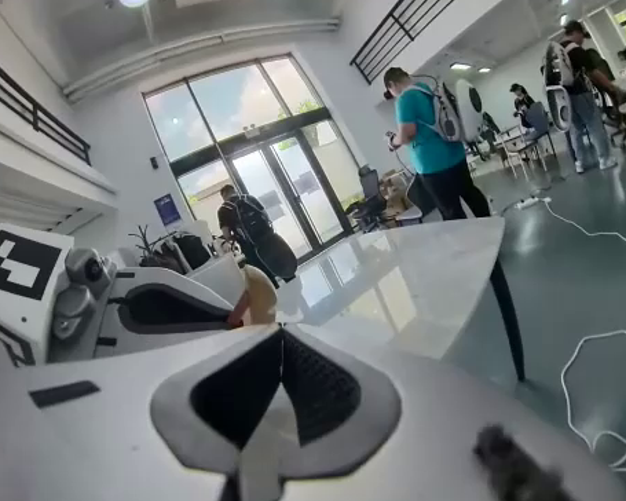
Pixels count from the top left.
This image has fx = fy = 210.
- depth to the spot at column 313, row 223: 408.3 centimetres
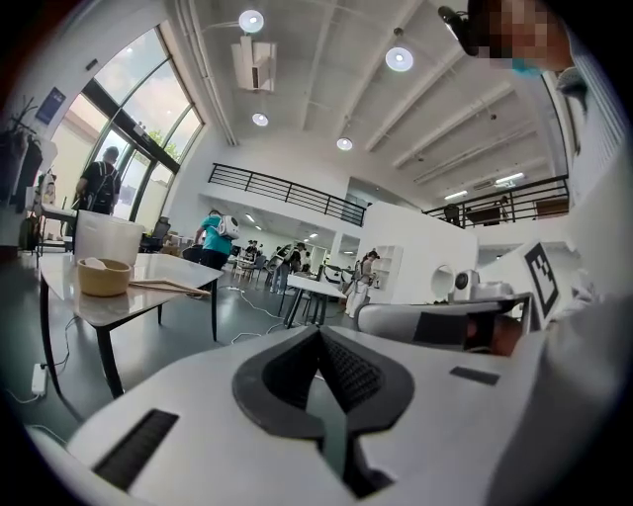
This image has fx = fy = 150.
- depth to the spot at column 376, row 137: 479.8 centimetres
